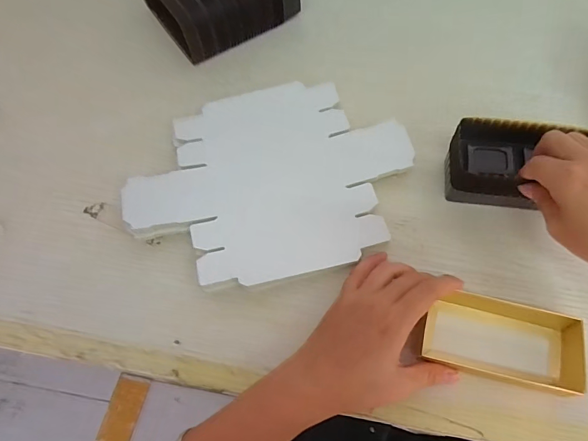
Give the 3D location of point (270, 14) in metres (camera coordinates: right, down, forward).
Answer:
(-0.021, -0.217, 0.430)

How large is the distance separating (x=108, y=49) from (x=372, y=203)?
310 mm

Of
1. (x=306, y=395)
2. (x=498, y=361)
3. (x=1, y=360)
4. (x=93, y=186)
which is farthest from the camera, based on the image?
(x=1, y=360)

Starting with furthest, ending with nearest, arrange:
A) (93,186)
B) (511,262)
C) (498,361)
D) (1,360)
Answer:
(1,360)
(93,186)
(511,262)
(498,361)

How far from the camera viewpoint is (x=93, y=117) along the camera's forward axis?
410 millimetres

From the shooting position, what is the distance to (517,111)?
1.295ft

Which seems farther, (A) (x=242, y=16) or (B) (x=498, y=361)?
(A) (x=242, y=16)

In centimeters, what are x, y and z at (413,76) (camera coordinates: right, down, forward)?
(13.2, -15.7, 41.8)

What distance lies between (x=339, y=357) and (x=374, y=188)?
6.25 inches

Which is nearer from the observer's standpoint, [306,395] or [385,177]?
[306,395]

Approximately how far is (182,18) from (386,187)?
0.812ft

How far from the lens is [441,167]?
36.2 centimetres

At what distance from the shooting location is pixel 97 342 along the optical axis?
327 millimetres

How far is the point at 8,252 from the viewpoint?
0.36m

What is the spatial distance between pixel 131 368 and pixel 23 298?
110mm

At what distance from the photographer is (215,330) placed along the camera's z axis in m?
0.31

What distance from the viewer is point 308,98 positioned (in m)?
0.39

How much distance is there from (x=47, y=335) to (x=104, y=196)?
131 mm

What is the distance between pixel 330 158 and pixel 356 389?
0.20 m

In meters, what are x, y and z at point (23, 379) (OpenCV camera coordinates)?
(-0.639, 0.387, 1.040)

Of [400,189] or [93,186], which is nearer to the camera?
[400,189]

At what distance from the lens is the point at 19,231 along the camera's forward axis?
37.0 cm

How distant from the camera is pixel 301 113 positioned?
381mm
